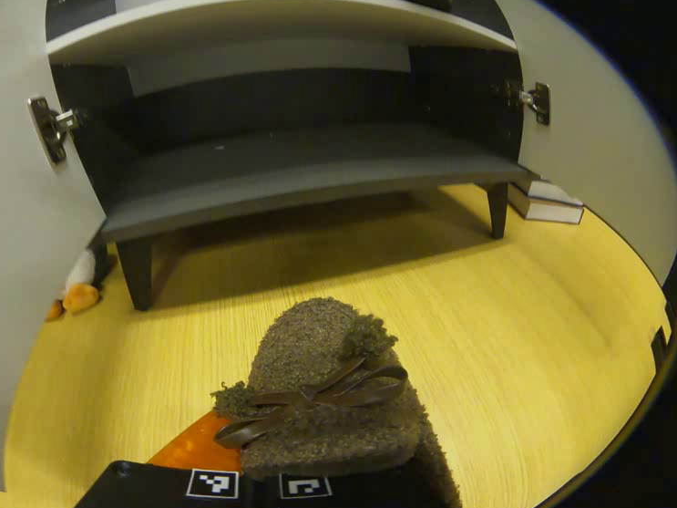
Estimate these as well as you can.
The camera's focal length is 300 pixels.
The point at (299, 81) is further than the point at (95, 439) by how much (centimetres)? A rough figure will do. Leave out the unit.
27
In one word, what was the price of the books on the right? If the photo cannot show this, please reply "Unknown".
Unknown
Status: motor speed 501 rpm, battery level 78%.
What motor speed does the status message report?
It reports 501 rpm.
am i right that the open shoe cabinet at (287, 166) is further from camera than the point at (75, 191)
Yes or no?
yes
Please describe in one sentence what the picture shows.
A gripper with a fuzzy brown item bearing a dark ribbon bow is positioned in front of an open, empty dark cabinet on short legs, which stands on a yellow wood-grain surface.
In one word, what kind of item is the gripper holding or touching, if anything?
Plush
